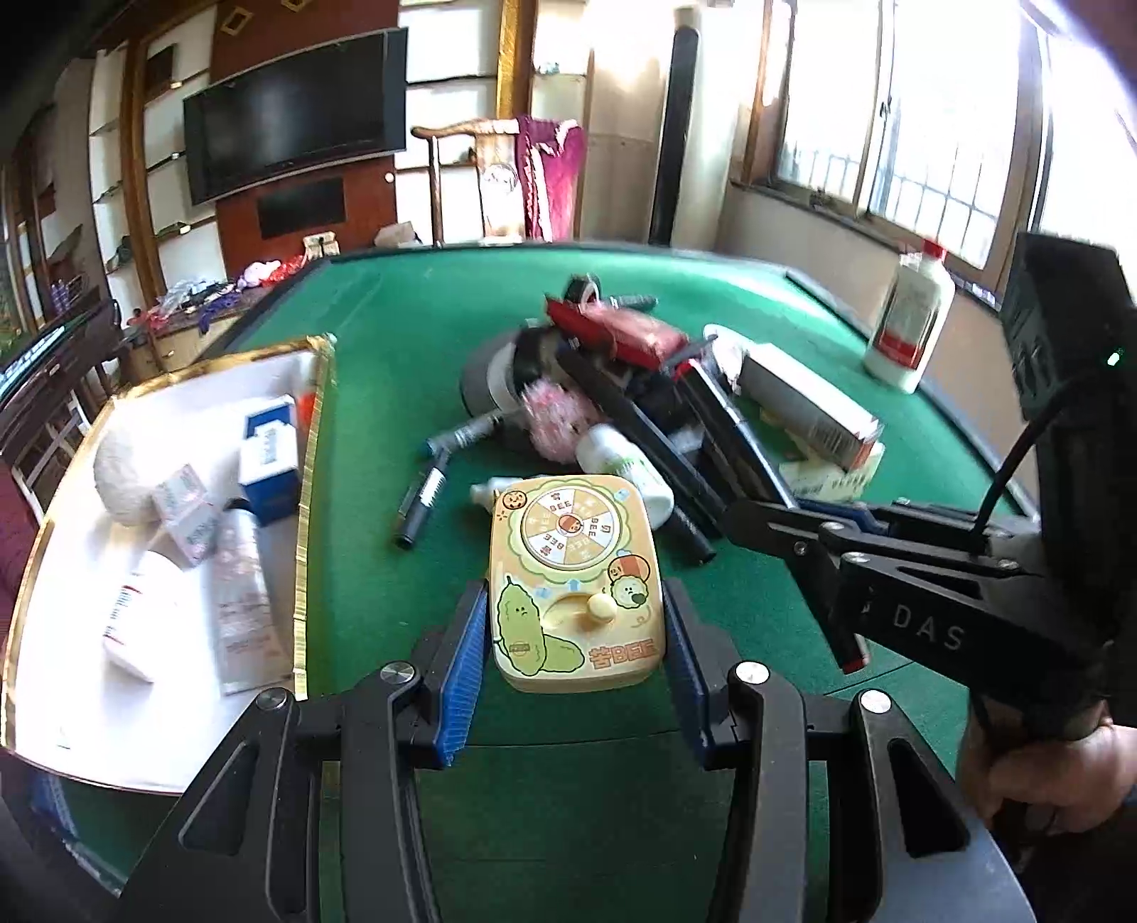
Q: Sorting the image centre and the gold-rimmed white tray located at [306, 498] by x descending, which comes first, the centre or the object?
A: the centre
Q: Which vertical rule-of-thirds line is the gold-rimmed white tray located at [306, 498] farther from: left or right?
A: right
